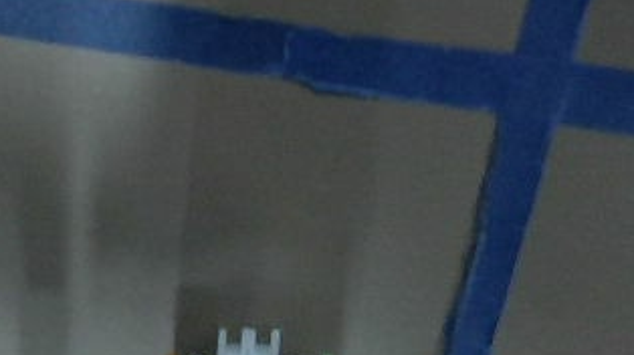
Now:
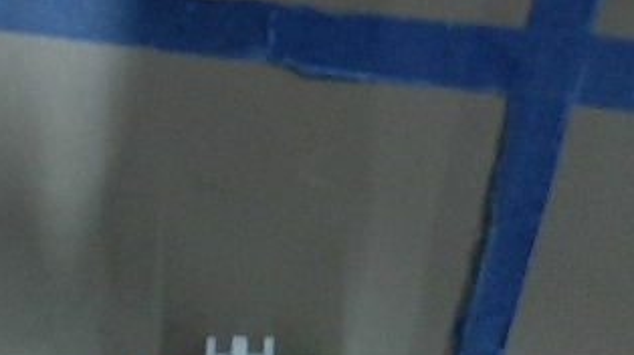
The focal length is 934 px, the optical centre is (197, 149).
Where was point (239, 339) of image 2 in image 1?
[248, 331]
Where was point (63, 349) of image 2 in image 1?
[86, 336]
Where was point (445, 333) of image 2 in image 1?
[436, 331]
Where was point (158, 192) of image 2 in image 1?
[178, 193]
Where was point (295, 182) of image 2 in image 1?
[304, 187]
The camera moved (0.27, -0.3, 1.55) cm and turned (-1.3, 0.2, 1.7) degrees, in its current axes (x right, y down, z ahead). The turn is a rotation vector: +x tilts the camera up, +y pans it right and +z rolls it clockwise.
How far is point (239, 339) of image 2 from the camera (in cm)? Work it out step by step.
Same point in image 1: (248, 331)
Lens distortion: small
With the camera's turn undone = (248, 331) rotated by (1.3, -0.2, -1.7) degrees = (250, 308)
Shift in y = 308 - 339 = -31 px
Pixels from centre = 308 - 149 = 159 px
Depth = (focal length × move down - pixels from centre × move ahead) / shift = (934 × (-0.3) - 159 × 1.55) / (-31) = (-280.2 - 246.45) / (-31) = -526.65 / (-31) = 17.0 cm
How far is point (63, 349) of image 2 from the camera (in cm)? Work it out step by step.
Same point in image 1: (86, 336)
Lens distortion: small
With the camera's turn undone = (86, 336) rotated by (1.3, -0.2, -1.7) degrees = (88, 317)
Shift in y = 317 - 349 = -32 px
Pixels from centre = 317 - 149 = 168 px
Depth = (focal length × move down - pixels from centre × move ahead) / shift = (934 × (-0.3) - 168 × 1.55) / (-32) = (-280.2 - 260.4) / (-32) = -540.6 / (-32) = 16.9 cm
